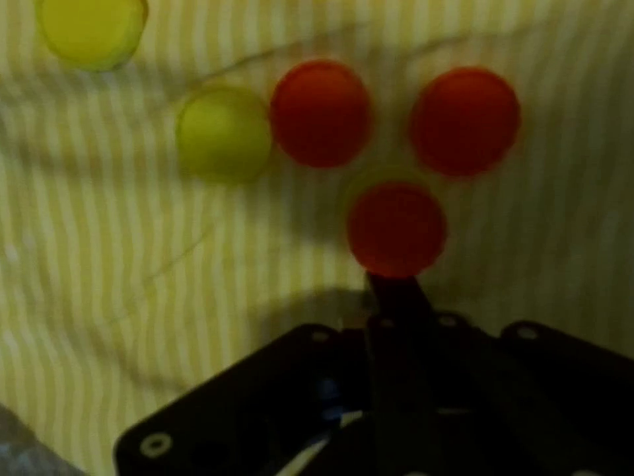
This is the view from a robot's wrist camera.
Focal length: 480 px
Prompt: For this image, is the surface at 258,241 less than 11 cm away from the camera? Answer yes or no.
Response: No.

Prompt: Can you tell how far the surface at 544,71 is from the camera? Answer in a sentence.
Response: The surface at 544,71 lies at roughly 14.4 cm from the camera.

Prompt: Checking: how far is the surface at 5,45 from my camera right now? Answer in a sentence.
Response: The depth of the surface at 5,45 is 15.2 cm.

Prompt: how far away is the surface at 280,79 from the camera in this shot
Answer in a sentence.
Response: By my estimate, the surface at 280,79 is 15.1 cm from the camera.

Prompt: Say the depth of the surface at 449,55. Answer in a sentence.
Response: The camera sees the surface at 449,55 at a depth of 14.6 cm.

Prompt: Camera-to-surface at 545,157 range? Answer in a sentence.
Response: The surface at 545,157 sits 15.1 cm from the camera.

